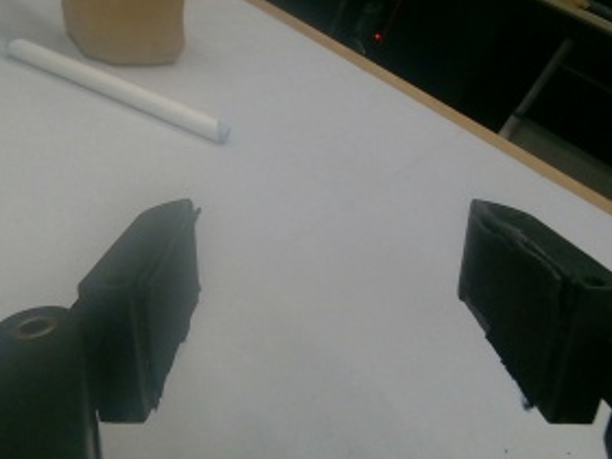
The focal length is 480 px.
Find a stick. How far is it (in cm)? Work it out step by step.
Location: (114, 90)
Endpoints: (7, 44), (227, 135)
Size in pixels = √((227 - 7)² + (135 - 44)²) = 238 px
Physical size ≈ 14.5 cm
Depth = focal length · physical size / size in pixels = 480 · 14.5 / 238 = 29.2 cm
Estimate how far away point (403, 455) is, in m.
0.170
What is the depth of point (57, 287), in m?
0.178
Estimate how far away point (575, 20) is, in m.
1.010
